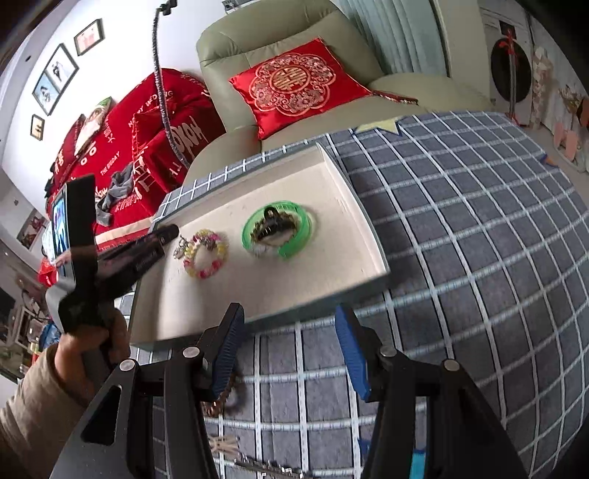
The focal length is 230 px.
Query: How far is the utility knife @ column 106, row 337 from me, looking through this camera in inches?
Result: Not in this picture
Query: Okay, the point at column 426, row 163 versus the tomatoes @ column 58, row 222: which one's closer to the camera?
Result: Tomatoes not found
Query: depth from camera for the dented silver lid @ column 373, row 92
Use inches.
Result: Not visible
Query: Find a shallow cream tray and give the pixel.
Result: column 353, row 266
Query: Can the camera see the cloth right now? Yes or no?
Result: Yes
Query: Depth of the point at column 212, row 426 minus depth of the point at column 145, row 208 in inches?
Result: -25.6
